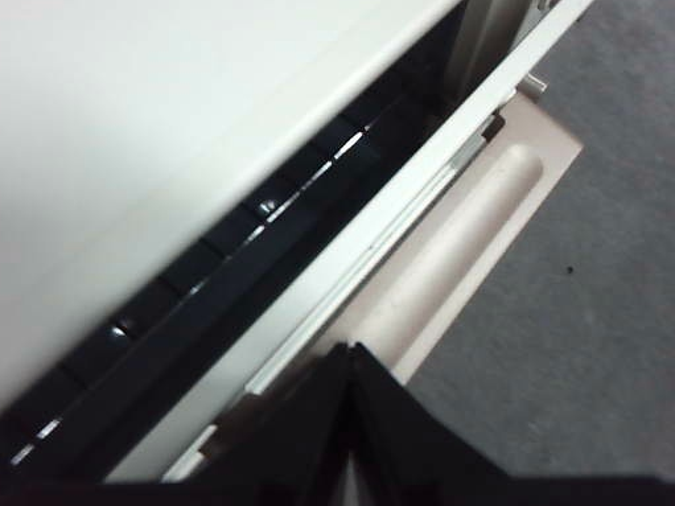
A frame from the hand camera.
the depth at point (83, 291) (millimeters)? around 115 millimeters
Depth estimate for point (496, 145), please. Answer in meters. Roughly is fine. around 0.18 meters
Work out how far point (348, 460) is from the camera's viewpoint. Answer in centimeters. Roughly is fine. around 12 centimeters
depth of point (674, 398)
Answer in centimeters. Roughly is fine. around 32 centimeters
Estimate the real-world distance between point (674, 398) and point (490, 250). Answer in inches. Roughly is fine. around 9 inches
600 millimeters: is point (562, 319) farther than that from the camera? nope
